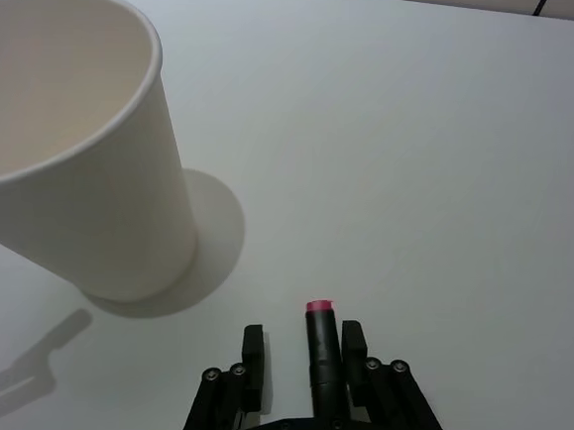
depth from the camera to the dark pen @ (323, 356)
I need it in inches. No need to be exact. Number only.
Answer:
6
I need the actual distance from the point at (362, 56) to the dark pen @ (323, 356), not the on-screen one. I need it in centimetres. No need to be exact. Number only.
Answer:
23
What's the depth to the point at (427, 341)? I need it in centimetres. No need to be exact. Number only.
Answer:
19
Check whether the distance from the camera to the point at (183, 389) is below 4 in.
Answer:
No.
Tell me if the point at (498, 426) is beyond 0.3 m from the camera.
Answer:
No.
